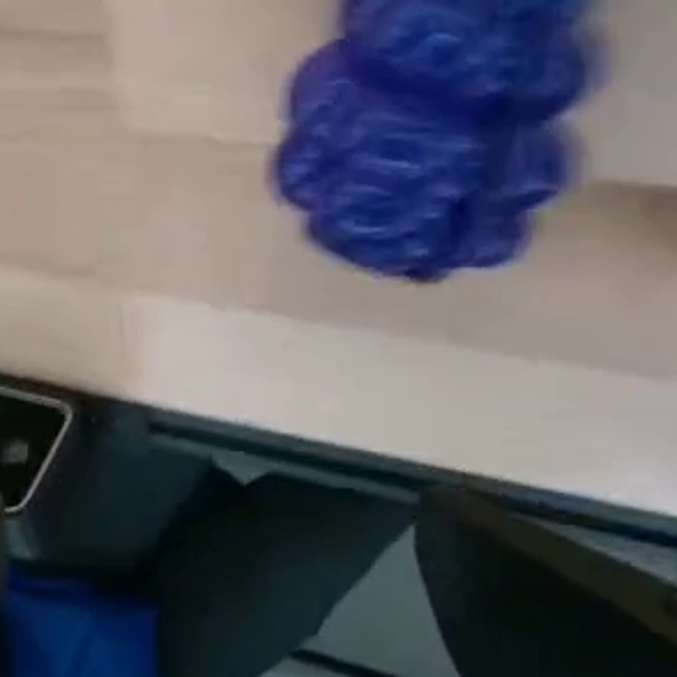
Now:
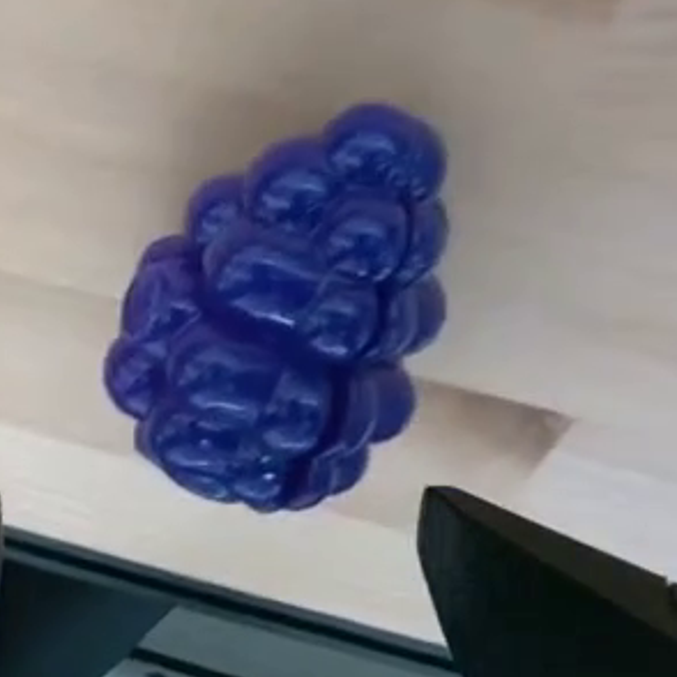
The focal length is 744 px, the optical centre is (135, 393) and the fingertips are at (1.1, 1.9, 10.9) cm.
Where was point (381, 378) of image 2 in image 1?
[544, 122]
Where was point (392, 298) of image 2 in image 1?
[551, 31]
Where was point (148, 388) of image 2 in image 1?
[316, 176]
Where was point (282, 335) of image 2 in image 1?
[441, 87]
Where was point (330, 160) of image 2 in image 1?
out of view
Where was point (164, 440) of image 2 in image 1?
[335, 212]
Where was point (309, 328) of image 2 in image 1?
[467, 68]
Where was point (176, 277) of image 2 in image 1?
[332, 61]
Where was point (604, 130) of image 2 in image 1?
out of view
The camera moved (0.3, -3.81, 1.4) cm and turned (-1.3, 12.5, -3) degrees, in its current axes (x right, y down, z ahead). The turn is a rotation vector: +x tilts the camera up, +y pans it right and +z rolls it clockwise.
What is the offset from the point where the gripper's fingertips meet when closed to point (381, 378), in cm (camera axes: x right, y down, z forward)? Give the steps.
In image 1: (544, 122)
Lens distortion: small
With the camera's turn undone = (544, 122) rotated by (1.3, -12.5, 3) degrees = (367, 144)
Disparity in y = 144 - 378 = -234 px
Pixels from centre = 144 - 393 = -249 px
Depth = (focal length * move down - pixels from centre * move ahead) / disparity = (744 * (-3.81) - (-249) * 1.4) / (-234) = (-2834.64 - (-348.6)) / (-234) = -2486.04 / (-234) = 10.6 cm
Right of the camera = (x - centre x) * depth / focal length = (381 - 135) * 10.6 / 744 = 3.5 cm
Down from the camera = (y - centre y) * depth / focal length = (378 - 393) * 10.6 / 744 = -0.2 cm
From the fingertips = (right, down, depth) - fingertips = (3.5, -0.2, 10.6) - (1.1, 1.9, 10.9) = (2.4, -2.1, -0.3) cm
Between the fingers? no
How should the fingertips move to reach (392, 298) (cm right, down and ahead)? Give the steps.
In image 1: (551, 31)
Lens distortion: small
With the camera's turn undone = (551, 31) rotated by (1.3, -12.5, 3) degrees = (378, 61)
Disparity in y = 61 - 298 = -237 px
Pixels from centre = 61 - 393 = -332 px
Depth = (focal length * move down - pixels from centre * move ahead) / disparity = (744 * (-3.81) - (-332) * 1.4) / (-237) = (-2834.64 - (-464.8)) / (-237) = -2369.84 / (-237) = 10.0 cm
Right of the camera = (x - centre x) * depth / focal length = (392 - 135) * 10.0 / 744 = 3.5 cm
Down from the camera = (y - centre y) * depth / focal length = (298 - 393) * 10.0 / 744 = -1.3 cm
From the fingertips = (right, down, depth) - fingertips = (3.5, -1.3, 10.0) - (1.1, 1.9, 10.9) = (2.4, -3.2, -0.9) cm
Between the fingers? no
